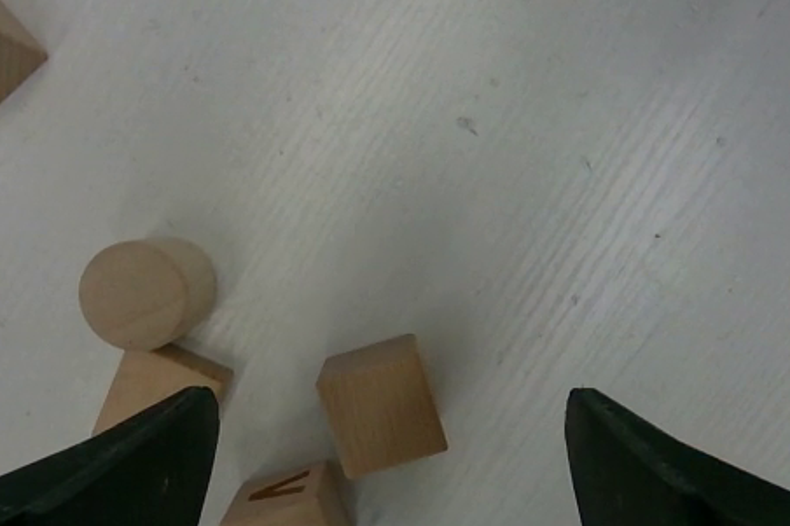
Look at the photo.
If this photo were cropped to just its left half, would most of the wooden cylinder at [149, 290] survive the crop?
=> Yes.
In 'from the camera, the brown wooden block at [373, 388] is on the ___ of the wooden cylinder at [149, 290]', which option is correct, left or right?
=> Right.
